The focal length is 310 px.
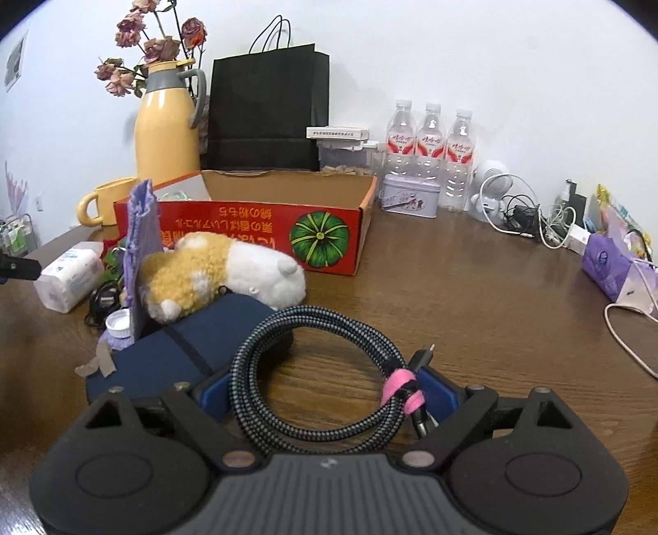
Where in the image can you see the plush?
(222, 272)

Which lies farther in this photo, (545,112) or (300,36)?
(300,36)

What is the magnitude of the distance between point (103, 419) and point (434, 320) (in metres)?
0.246

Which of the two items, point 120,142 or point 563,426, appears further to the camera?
point 120,142

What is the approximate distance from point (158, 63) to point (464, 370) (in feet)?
2.267

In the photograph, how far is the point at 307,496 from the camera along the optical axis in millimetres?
46

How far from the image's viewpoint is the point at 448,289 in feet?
0.998

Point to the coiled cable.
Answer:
(317, 366)

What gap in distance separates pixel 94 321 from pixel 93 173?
1.072 m

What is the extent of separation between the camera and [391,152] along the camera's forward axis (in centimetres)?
56.6

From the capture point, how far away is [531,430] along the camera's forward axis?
0.058 m

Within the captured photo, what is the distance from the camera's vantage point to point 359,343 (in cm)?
15.0

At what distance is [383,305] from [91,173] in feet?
4.026

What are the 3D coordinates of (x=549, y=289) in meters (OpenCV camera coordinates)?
(0.283, -0.010, 0.319)

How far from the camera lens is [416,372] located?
129 millimetres

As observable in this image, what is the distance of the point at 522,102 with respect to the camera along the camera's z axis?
1.532 feet

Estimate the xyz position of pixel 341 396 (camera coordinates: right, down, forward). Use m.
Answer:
(0.008, 0.061, 0.181)

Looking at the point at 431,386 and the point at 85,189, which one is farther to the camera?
the point at 85,189

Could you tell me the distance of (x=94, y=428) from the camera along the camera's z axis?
0.060 m
